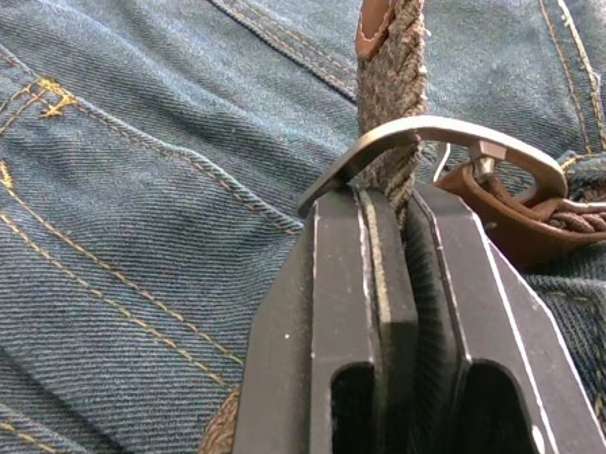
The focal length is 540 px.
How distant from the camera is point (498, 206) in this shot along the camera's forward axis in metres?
0.091

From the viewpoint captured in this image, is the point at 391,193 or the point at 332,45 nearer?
the point at 391,193

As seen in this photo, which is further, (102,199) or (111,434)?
(102,199)

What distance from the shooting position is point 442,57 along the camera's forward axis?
20.3cm

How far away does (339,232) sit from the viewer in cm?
7.1

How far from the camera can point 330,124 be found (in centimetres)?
17.3

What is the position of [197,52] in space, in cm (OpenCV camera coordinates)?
(-3.8, -6.3, 19.3)

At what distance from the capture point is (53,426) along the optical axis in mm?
110

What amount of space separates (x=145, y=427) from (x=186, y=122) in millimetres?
89

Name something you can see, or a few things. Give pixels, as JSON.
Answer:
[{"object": "silver buckle", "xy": [427, 137]}]

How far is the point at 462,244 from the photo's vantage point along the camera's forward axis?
0.067m

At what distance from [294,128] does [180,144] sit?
0.034 meters

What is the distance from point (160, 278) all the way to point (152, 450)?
3.8 cm

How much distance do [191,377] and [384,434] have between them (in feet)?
0.196

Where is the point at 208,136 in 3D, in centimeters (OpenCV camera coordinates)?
(-2.8, -2.7, 15.9)

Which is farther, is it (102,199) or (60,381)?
(102,199)

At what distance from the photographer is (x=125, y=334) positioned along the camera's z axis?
4.73 inches

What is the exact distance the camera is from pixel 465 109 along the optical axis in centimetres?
18.2
